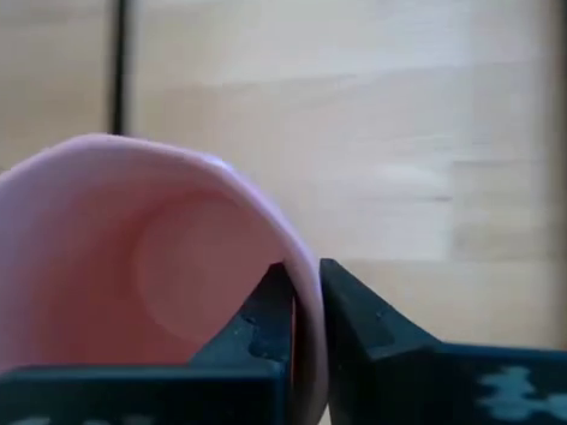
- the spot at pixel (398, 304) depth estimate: 0.193 m
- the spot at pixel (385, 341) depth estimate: 0.064 m
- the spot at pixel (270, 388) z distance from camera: 0.035 m
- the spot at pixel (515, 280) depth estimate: 0.187 m
